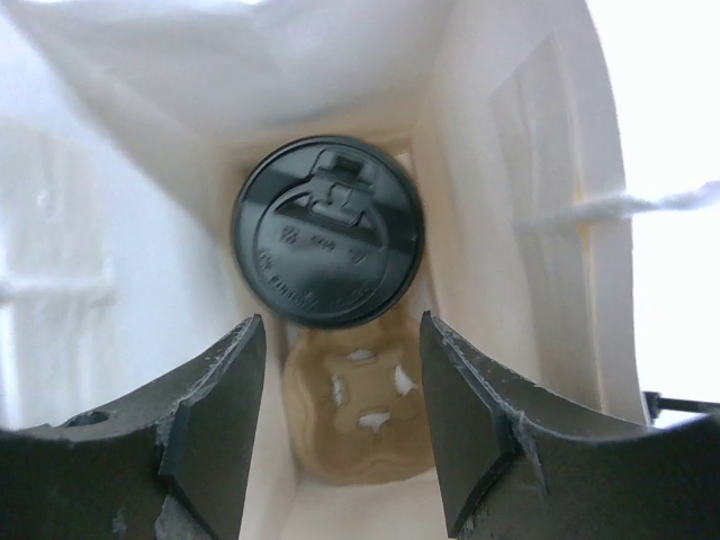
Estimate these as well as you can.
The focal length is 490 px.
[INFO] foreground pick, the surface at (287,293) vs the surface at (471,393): surface at (471,393)
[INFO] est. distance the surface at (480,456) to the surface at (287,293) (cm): 12
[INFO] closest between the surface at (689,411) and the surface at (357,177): surface at (357,177)
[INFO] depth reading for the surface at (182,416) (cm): 8
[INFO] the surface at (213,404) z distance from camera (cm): 9
